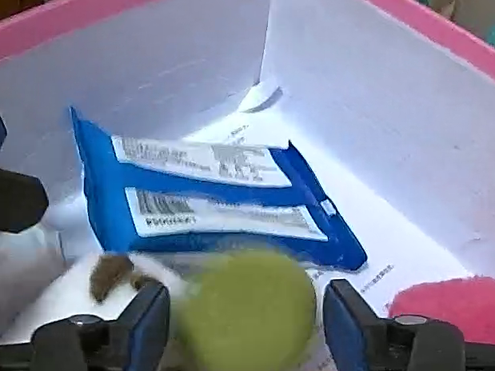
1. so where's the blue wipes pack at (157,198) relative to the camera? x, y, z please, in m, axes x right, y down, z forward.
[-0.033, 0.014, 0.223]
